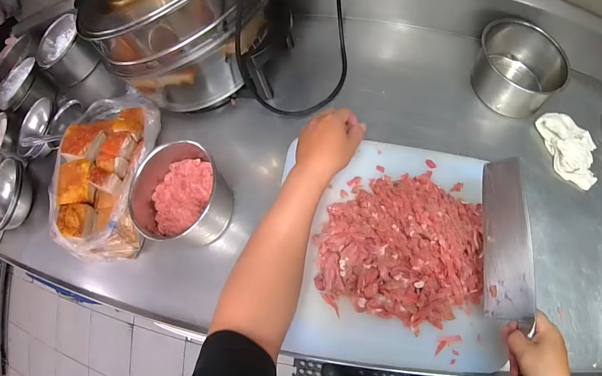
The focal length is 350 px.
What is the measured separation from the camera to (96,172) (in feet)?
1.861

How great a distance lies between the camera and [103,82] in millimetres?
905

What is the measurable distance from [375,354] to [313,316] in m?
0.105

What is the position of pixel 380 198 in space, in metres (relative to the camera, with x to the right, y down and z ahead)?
(0.120, 0.016, 0.523)

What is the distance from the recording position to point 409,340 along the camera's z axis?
0.453 m

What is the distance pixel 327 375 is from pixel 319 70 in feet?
3.647

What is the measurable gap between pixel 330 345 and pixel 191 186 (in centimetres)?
33.3

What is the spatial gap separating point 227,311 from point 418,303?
26.5 centimetres

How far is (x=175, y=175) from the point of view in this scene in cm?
58.2

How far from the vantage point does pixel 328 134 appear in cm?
46.9

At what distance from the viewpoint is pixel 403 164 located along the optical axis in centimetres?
54.2

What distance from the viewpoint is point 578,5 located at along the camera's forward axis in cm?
48.9

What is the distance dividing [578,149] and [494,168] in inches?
11.07

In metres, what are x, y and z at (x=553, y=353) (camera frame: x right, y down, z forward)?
(0.284, 0.187, 0.293)

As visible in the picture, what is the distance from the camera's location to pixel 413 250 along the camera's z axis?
19.01 inches

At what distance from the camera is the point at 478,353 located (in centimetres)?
43.1

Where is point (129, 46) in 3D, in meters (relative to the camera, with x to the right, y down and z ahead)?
(-0.285, -0.230, 0.483)
